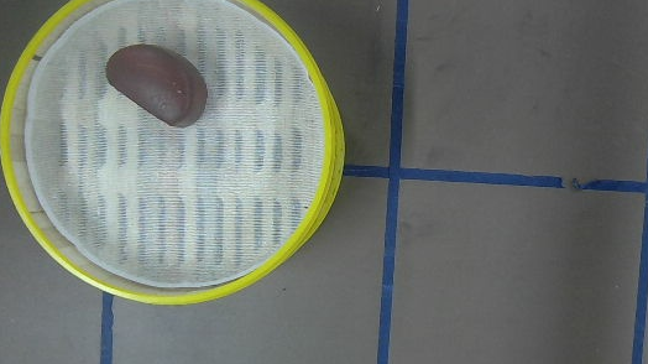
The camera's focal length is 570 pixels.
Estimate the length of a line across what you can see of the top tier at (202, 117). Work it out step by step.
Physical size ≈ 21.6 cm
Endpoints: (25, 221), (309, 56)
Size in pixels = √((309 − 25)² + (221 − 56)²) = 328 px
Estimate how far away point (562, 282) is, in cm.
52.8
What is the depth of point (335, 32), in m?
0.50
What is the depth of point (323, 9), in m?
0.50
